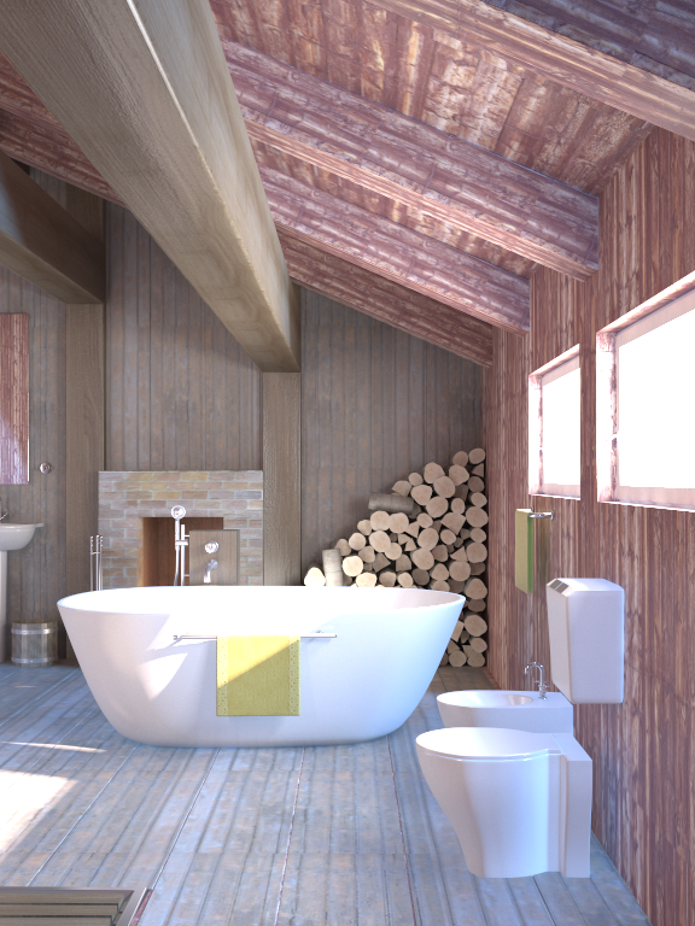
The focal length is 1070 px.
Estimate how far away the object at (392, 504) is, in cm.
707.6
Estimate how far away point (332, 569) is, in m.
6.952
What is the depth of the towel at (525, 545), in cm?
481.8
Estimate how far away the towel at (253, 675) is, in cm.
471.9
